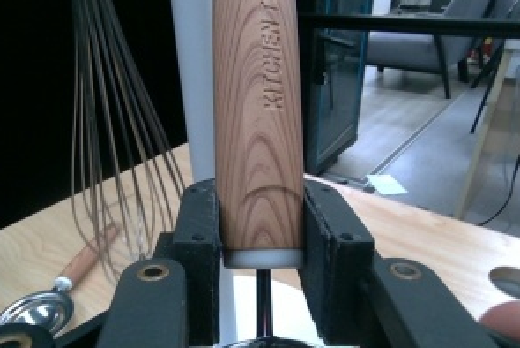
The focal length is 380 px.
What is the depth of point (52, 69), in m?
1.085
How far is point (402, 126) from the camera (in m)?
2.455
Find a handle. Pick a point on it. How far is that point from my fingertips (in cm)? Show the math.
Where the fingertips would meet: pixel (265, 223), depth ≈ 11.2 cm
Handle: pixel (256, 25), depth ≈ 9.8 cm
Forward = object depth − fingertip depth = 9.8 − 11.2 = -1.4 cm
Right of the fingertips ≈ -0.3 cm
Down from the fingertips ≈ -5.1 cm
Total distance = √(forward² + right² + down²) = √((-1.4)² + (-0.3)² + (-5.1)²) = 5.3 cm
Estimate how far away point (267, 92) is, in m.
0.097
